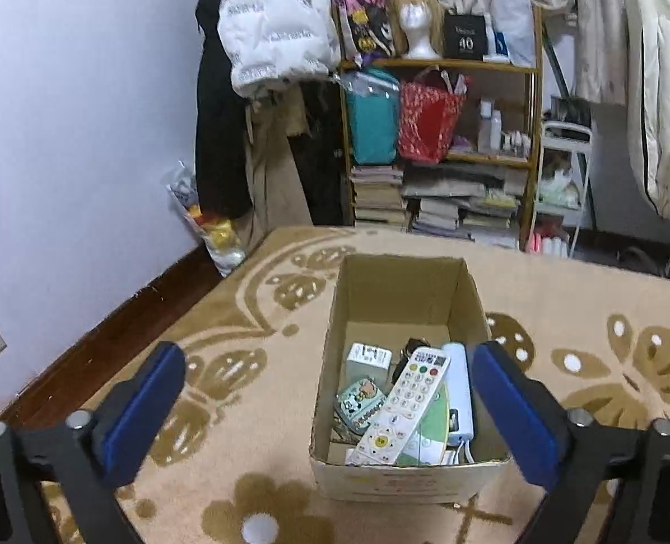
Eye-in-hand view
Check: the open brown cardboard box at (392,483) nearer than 310 millimetres to camera? Reply YES or NO.
YES.
Tell me the distance from the viewpoint to the beige patterned blanket at (233,417).
About 352 millimetres.
Find the distance between the open brown cardboard box at (392,483) and the white remote control at (403,406).
About 81 millimetres.
Of the white remote control at (403,406) and the surface at (204,92), is the latter farther from the camera? Reply YES or NO.
YES.
